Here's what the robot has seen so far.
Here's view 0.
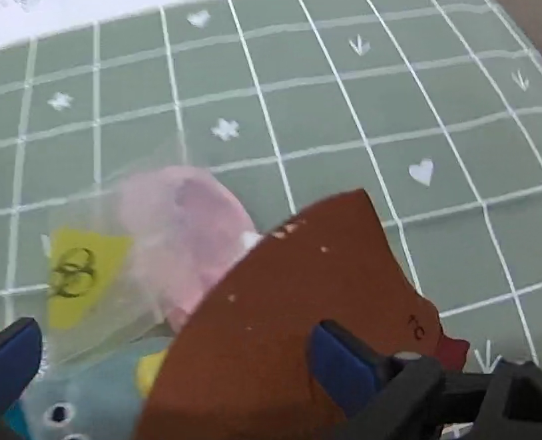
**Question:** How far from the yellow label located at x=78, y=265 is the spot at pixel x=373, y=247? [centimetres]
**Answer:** Approximately 11.6 cm

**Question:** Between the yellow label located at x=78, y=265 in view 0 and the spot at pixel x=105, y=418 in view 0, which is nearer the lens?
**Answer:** The spot at pixel x=105, y=418 in view 0

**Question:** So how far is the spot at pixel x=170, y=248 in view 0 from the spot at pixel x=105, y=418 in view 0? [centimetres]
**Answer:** Approximately 7.1 cm

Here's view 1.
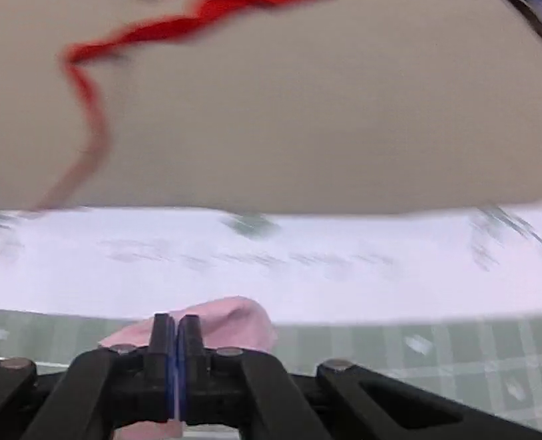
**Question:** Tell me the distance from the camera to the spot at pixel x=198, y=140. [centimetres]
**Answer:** Approximately 53.6 cm

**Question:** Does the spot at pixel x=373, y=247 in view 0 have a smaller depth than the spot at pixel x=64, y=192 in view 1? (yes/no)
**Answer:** Yes

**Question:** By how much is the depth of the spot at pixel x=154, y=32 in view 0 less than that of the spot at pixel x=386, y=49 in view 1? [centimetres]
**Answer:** 33.8 cm

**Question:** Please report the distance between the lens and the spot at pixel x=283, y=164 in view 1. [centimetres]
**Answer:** Approximately 52.2 cm

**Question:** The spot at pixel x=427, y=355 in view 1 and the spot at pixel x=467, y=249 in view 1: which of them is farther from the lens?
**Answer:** The spot at pixel x=467, y=249 in view 1

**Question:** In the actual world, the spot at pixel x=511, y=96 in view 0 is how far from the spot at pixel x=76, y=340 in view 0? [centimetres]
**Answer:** Approximately 26.2 cm

